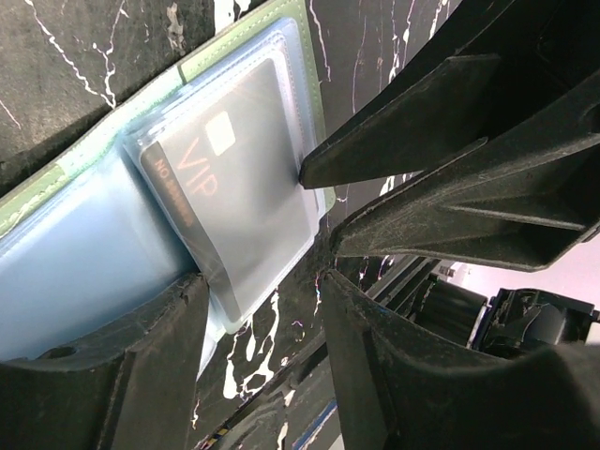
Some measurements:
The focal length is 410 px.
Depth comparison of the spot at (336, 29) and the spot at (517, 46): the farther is the spot at (336, 29).
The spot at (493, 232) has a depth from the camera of 149mm.
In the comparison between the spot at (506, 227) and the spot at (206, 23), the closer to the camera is the spot at (206, 23).
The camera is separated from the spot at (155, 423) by 82mm.
